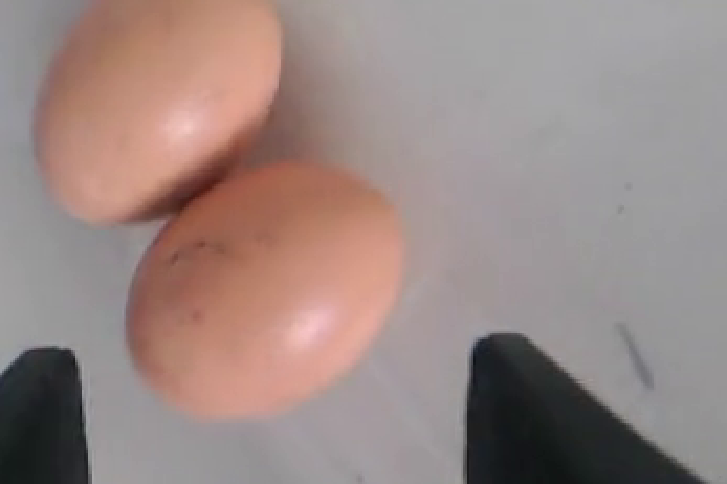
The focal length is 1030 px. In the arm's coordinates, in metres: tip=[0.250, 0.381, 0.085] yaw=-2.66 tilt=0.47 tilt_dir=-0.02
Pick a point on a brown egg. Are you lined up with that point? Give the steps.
Brown egg: pixel (267, 288)
Going straight down, the gripper lands at: (458, 241)
Gap right in the picture ≈ -0.022 m
Gap up in the picture ≈ 0.000 m
Picture right, in the arm's axes = (cos(yaw), sin(yaw)) = (cos(-2.66), sin(-2.66)) = (-0.886, -0.463)
Picture up, in the arm's axes = (-sin(yaw), cos(yaw)) = (0.463, -0.886)
Move = gap right * picture right + gap up * picture up = -0.022 * (-0.886, -0.463) + 0.000 * (0.463, -0.886) = (0.019, 0.010) m
Goal = tip + move = (0.250, 0.381) + (0.019, 0.010) = (0.269, 0.391) m
Distance to move = sqrt(0.019^2 + 0.010^2) = 0.021 m
Lined up (within 0.02 m)? 0.021 >= 0.02, so no
